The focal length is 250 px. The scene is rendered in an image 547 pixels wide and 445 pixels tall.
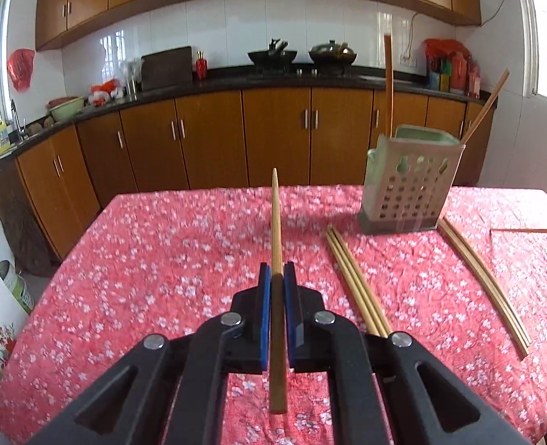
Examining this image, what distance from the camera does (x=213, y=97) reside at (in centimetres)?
121.9

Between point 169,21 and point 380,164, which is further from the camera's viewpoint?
point 169,21

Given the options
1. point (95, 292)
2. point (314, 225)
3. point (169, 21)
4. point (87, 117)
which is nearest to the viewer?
point (95, 292)

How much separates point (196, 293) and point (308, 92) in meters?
1.285

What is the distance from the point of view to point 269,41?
1485 mm

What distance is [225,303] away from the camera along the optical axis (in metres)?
0.255

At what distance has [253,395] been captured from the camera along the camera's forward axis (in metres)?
0.173

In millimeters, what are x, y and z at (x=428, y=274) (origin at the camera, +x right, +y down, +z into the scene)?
(195, 69, 267)

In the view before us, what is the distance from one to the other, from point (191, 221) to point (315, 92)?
46.26 inches

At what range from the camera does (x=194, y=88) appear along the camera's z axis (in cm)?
119.1

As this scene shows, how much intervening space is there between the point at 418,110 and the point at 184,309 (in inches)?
65.85

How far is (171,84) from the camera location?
1.548 meters

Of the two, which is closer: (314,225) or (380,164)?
(380,164)

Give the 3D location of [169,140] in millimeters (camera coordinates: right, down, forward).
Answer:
(-626, -482, 1337)

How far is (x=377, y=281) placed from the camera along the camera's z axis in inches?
10.69

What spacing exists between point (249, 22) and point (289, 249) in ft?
6.047

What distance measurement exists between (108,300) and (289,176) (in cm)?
138.4

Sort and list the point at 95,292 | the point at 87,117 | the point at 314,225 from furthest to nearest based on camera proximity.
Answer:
the point at 87,117
the point at 314,225
the point at 95,292

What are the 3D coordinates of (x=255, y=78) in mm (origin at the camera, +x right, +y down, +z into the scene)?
(-110, -863, 1314)

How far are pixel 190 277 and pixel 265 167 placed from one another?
127.3 centimetres

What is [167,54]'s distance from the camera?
1428 millimetres

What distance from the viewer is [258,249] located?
32.7 cm

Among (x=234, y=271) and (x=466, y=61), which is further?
(x=466, y=61)
